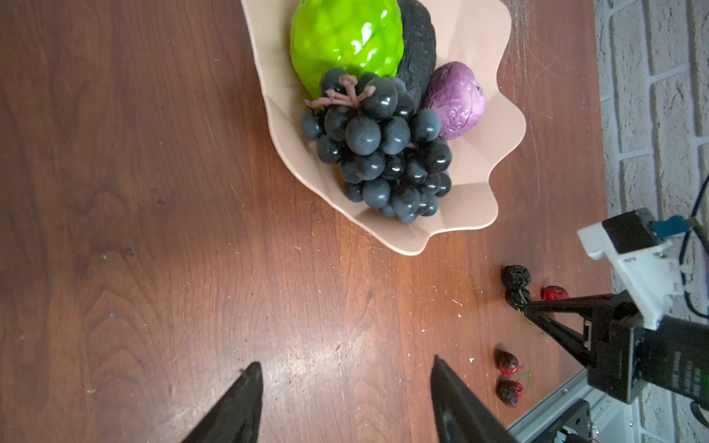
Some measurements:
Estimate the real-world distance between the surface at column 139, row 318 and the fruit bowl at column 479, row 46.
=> 0.365 meters
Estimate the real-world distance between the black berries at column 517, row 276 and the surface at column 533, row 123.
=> 0.221 meters
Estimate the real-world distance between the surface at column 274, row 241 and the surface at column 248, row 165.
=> 0.058 meters
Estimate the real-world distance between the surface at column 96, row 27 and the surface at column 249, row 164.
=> 0.110 meters
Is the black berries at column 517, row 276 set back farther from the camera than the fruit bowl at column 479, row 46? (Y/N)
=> Y
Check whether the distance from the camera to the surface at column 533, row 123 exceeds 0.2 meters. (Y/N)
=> Y
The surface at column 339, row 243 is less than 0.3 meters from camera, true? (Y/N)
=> Y
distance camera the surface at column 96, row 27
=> 0.151 meters
